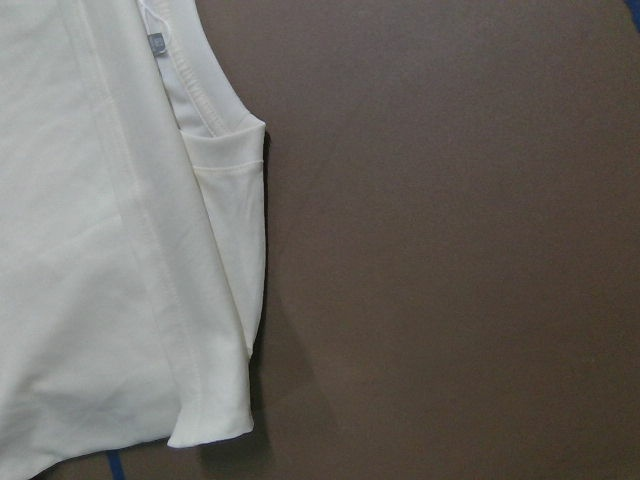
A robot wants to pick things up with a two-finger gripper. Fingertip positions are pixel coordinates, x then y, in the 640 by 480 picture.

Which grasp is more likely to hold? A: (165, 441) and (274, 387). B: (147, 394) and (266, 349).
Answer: A

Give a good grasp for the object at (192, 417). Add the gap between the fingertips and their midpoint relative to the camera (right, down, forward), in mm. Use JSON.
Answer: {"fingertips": [[156, 426], [278, 385]], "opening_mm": 89, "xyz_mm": [-66, 104, 286]}

